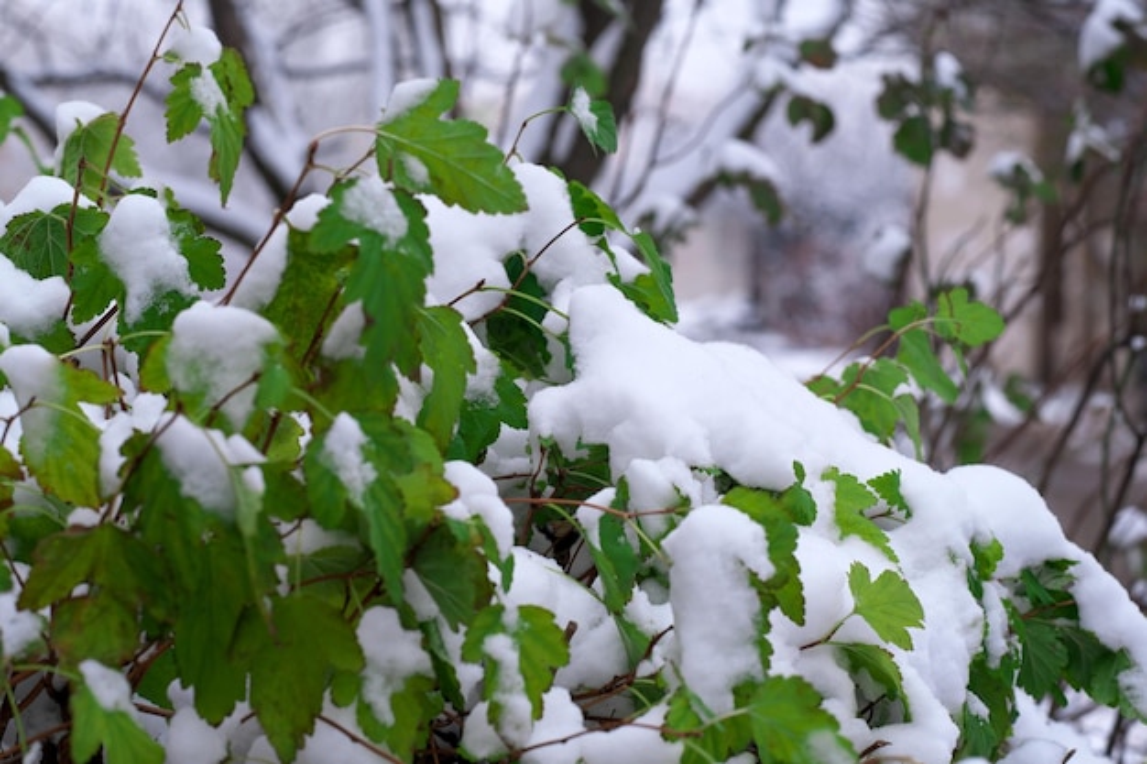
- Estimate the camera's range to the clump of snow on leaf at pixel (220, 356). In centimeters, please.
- 56.3 cm
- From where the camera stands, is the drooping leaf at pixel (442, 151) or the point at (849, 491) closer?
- the drooping leaf at pixel (442, 151)
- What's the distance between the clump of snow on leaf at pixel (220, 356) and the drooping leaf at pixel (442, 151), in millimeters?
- 102 mm
